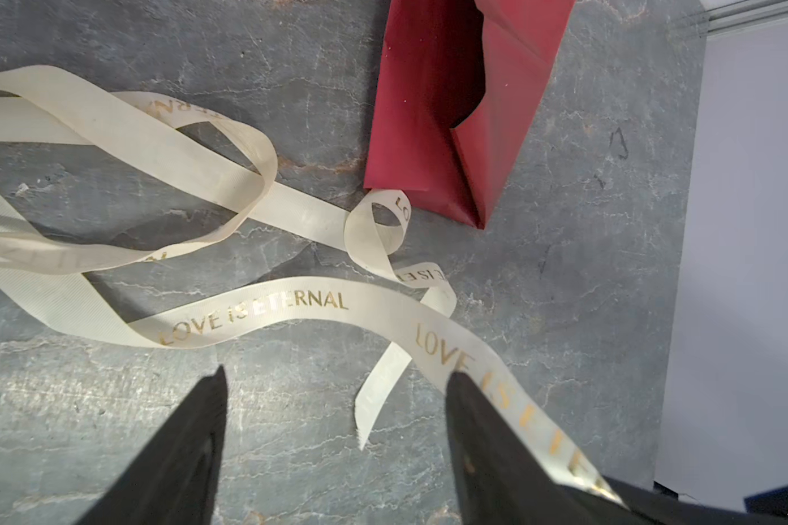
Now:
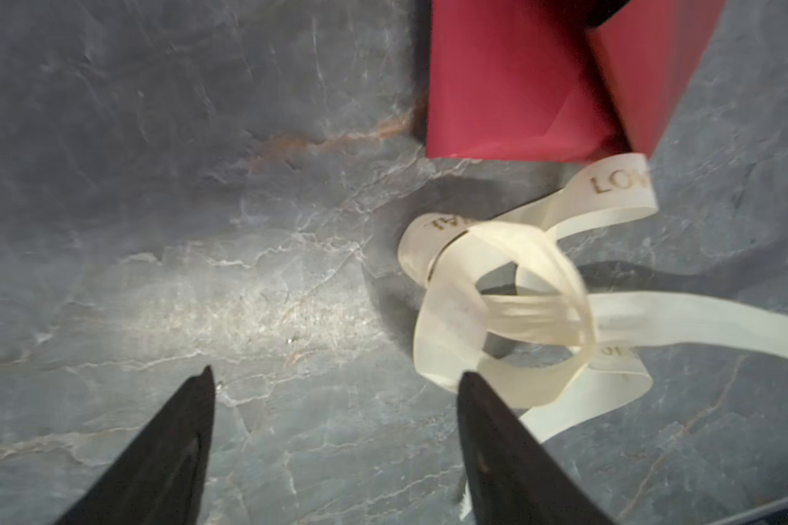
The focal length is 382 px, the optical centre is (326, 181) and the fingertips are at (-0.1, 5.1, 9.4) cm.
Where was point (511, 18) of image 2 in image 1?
[415, 118]
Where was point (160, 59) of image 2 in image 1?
[219, 93]
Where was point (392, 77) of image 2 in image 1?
[347, 137]
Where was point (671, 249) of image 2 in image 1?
[503, 291]
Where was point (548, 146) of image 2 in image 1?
[431, 197]
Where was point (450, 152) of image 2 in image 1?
[377, 185]
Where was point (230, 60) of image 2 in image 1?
[259, 104]
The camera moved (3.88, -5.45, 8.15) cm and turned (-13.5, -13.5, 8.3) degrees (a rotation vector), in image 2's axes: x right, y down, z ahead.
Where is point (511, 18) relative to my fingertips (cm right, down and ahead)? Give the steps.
Match in image 1: (415, 118)
Lens distortion: small, but non-square pixels can throw off triangulation
Depth by eye: about 15.3 cm
Right of the camera: about 7.4 cm
Down from the camera: about -6.1 cm
Offset = (right, down, depth) - fingertips = (7.4, -6.1, 15.3) - (-0.1, 5.1, 9.4) = (7.5, -11.2, 5.9) cm
Would the fingertips close on that exact spot? no
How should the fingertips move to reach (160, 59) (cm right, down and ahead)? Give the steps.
Match in image 1: (219, 93)
Lens distortion: small
Without the rotation = (219, 93) rotated by (13.5, 13.5, -8.3) degrees = (288, 8)
Disparity in x = 288 - 160 = 128 px
Pixels from centre = 288 - 326 = -38 px
Depth = (focal length * move right - pixels from centre * move ahead) / disparity = (382 * 3.88 - (-38) * 8.15) / 128 = (1482.16 - (-309.7)) / 128 = 1791.86 / 128 = 14.0 cm
Right of the camera: about -6.1 cm
Down from the camera: about -4.2 cm
Offset = (right, down, depth) - fingertips = (-6.1, -4.2, 14.0) - (-0.1, 5.1, 9.4) = (-6.0, -9.3, 4.6) cm
Would the fingertips close on that exact spot? no
